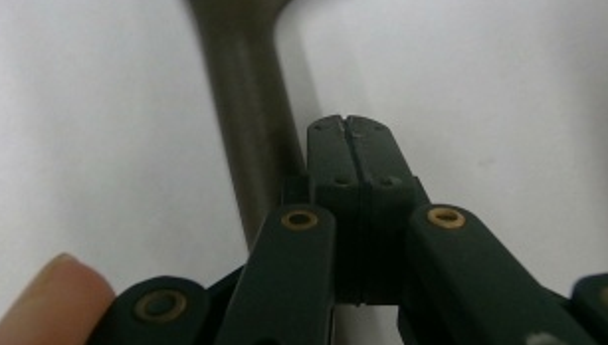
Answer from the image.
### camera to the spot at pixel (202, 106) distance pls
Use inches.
I'd estimate 4.7 inches.

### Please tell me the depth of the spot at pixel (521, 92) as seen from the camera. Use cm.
11.8 centimeters from the camera.

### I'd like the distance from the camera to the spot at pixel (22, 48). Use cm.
11.9 centimeters.

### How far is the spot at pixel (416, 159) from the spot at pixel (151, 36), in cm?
The distance is about 8.1 centimeters.

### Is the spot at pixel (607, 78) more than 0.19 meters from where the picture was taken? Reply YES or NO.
NO

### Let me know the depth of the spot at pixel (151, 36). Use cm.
Close to 11.8 centimeters.

